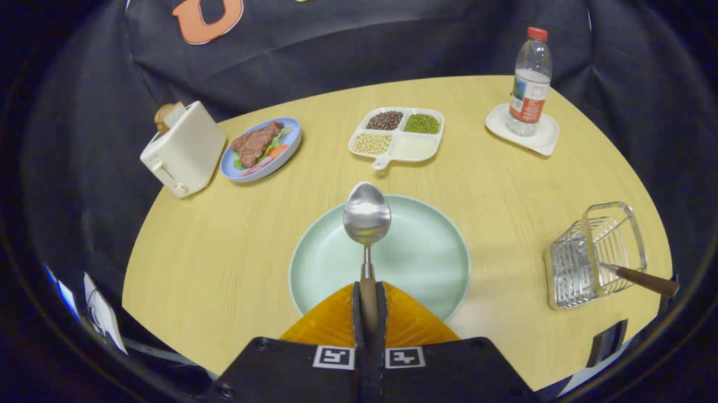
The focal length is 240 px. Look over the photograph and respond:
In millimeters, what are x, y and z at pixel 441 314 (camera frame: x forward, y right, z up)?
(192, 76, -127)

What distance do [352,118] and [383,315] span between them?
18.62 inches

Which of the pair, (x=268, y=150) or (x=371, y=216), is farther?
(x=268, y=150)

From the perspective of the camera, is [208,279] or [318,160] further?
[318,160]

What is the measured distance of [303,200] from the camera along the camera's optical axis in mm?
355

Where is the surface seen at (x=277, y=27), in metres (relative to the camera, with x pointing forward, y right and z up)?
(0.496, -0.275, 0.607)

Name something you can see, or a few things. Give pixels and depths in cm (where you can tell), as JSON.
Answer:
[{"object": "round wooden table", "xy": [232, 258], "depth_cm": 31.0}, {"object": "white coaster", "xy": [546, 139], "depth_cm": 30.1}, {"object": "water bottle", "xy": [529, 82]}, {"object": "cream toaster", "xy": [183, 149], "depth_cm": 37.0}]

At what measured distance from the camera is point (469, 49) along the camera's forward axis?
0.540 metres

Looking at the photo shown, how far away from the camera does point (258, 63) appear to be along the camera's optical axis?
0.599 m

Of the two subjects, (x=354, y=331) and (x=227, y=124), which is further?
(x=227, y=124)

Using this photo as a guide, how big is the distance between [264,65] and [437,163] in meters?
0.680

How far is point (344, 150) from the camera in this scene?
414 mm

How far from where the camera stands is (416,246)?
257mm

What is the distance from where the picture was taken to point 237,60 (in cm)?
57.3

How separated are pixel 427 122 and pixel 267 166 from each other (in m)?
0.306

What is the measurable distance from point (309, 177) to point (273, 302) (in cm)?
23.5

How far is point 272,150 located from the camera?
0.447 meters

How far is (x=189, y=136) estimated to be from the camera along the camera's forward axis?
392mm
